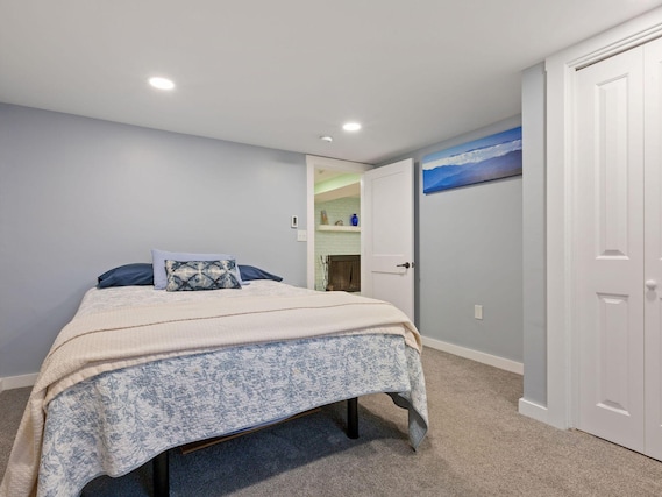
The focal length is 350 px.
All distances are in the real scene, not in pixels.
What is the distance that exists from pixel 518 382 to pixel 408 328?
1.48m

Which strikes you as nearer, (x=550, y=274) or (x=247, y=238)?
(x=550, y=274)

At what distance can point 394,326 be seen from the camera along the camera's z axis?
1789 millimetres

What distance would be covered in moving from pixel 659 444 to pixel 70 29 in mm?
3470

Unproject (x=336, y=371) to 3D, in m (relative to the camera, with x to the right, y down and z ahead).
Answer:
(0.03, 0.57, 1.62)

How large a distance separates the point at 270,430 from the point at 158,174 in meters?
2.40

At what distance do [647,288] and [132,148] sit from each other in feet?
12.0

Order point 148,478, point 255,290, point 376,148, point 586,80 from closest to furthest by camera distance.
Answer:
point 148,478 → point 586,80 → point 255,290 → point 376,148

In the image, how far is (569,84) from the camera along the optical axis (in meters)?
1.97

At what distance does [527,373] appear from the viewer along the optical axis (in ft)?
7.04

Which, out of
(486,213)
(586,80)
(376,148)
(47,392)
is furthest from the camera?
(376,148)

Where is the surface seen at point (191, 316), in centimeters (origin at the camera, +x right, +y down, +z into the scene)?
(-58, 28, 144)

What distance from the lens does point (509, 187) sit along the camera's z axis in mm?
2977

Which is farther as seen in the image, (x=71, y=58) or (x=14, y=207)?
(x=14, y=207)

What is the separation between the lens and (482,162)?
3.15 m

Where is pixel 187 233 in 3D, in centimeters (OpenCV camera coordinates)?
(-134, -14, 326)

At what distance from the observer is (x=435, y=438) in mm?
1871

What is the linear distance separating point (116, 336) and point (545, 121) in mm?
2407

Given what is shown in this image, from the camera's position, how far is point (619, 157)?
180 centimetres

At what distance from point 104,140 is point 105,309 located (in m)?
1.89

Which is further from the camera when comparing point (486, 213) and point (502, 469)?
point (486, 213)

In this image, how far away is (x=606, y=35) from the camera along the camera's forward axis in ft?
5.94

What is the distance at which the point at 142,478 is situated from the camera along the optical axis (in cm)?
154
